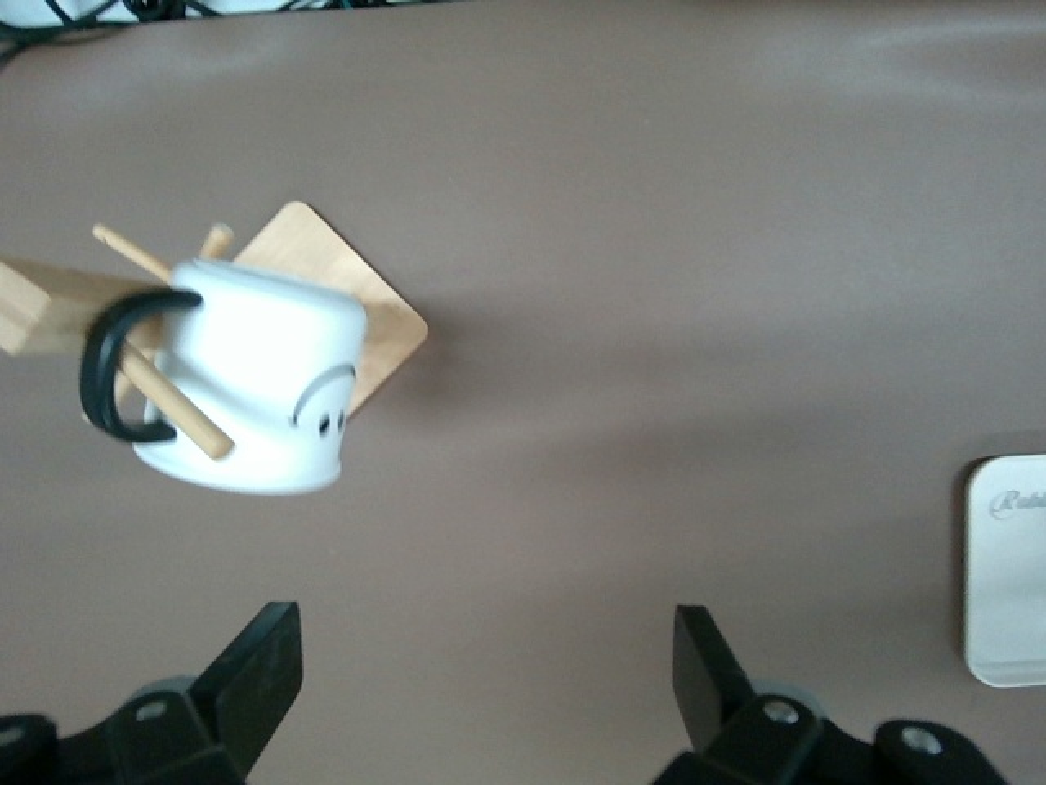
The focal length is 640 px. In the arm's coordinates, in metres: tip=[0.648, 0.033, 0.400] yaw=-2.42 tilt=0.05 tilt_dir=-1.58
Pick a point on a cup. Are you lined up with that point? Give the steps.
Cup: pixel (259, 347)
Spot straight below the gripper: (502, 447)
Gap right in the picture ~ -0.102 m
Gap up in the picture ~ 0.081 m
Picture right, in the arm's axes = (cos(yaw), sin(yaw)) = (cos(-2.42), sin(-2.42)) = (-0.751, -0.661)
Picture up, in the arm's axes = (-sin(yaw), cos(yaw)) = (0.661, -0.751)
Move = gap right * picture right + gap up * picture up = -0.102 * (-0.751, -0.661) + 0.081 * (0.661, -0.751) = (0.130, 0.007) m
Goal = tip + move = (0.648, 0.033) + (0.130, 0.007) = (0.778, 0.040) m
Length of the move = sqrt(0.130**2 + 0.007**2) = 0.130 m
Lined up (within 0.02 m)? 0.130 >= 0.02, so no
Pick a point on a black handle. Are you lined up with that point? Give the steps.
Black handle: pixel (100, 363)
Spot straight below the gripper: (502, 447)
Gap right in the picture ~ -0.148 m
Gap up in the picture ~ 0.076 m
Picture right, in the arm's axes = (cos(yaw), sin(yaw)) = (cos(-2.42), sin(-2.42)) = (-0.751, -0.661)
Picture up, in the arm's axes = (-sin(yaw), cos(yaw)) = (0.661, -0.751)
Move = gap right * picture right + gap up * picture up = -0.148 * (-0.751, -0.661) + 0.076 * (0.661, -0.751) = (0.161, 0.041) m
Goal = tip + move = (0.648, 0.033) + (0.161, 0.041) = (0.809, 0.074) m
Length of the move = sqrt(0.161**2 + 0.041**2) = 0.166 m
Lined up (within 0.02 m)? 0.166 >= 0.02, so no
